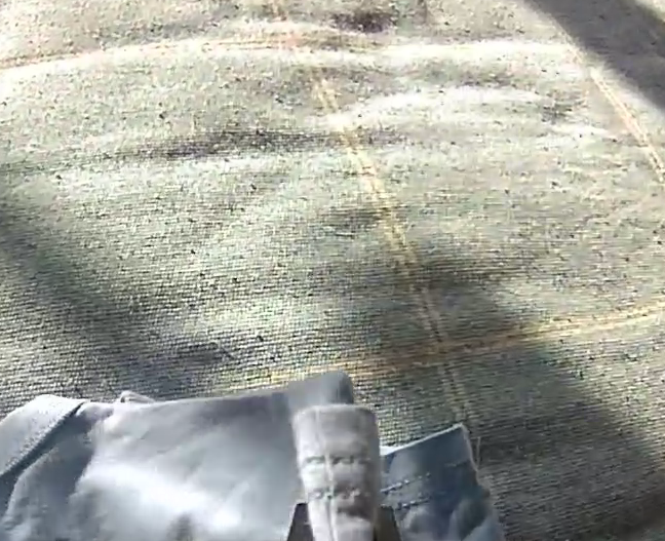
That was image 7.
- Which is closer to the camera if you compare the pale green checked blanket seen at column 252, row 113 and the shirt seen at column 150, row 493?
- the shirt
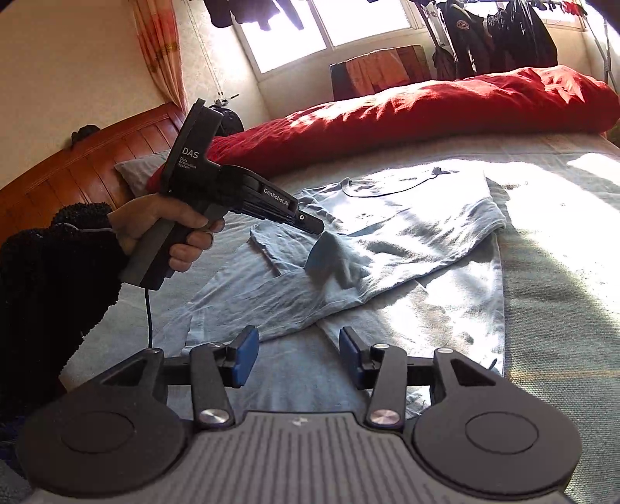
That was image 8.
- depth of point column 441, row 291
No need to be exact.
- 23 cm
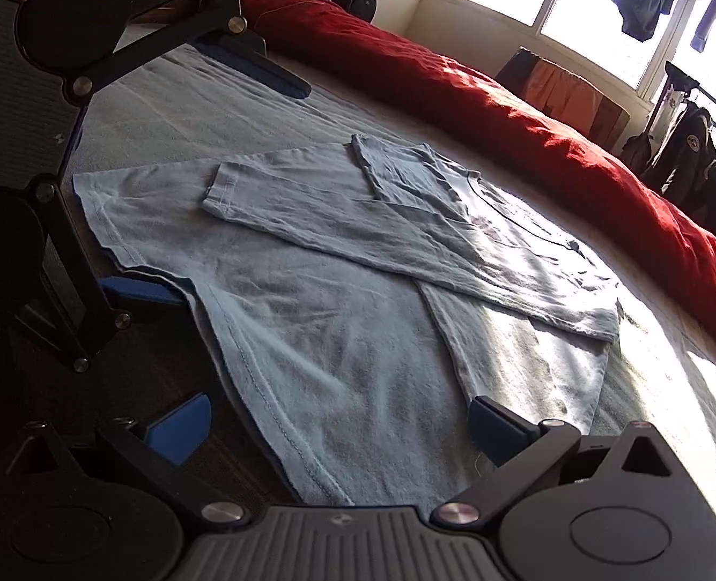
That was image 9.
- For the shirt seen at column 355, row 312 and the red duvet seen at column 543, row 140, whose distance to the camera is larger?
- the red duvet
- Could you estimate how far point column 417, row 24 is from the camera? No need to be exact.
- 232 cm
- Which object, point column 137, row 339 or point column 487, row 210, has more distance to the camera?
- point column 487, row 210
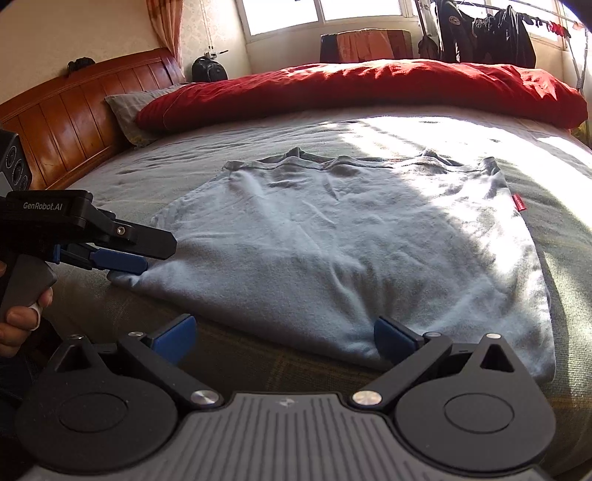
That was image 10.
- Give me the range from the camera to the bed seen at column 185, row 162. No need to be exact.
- 53 cm
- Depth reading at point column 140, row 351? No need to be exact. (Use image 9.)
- 18 cm
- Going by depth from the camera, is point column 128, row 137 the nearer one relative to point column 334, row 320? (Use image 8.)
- no
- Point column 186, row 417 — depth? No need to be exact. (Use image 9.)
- 11 cm
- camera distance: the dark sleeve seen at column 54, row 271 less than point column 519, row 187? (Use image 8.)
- yes
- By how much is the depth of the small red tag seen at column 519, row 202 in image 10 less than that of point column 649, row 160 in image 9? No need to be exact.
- 133 cm
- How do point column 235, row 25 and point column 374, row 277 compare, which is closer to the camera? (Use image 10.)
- point column 374, row 277
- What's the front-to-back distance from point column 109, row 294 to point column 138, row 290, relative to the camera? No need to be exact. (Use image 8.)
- 26 cm
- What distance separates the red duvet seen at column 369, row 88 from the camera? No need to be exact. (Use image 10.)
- 66 cm
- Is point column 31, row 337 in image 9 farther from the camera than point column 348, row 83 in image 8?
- no
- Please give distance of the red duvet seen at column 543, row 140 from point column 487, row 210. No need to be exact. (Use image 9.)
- 38 cm
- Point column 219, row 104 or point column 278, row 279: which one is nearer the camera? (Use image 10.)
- point column 278, row 279
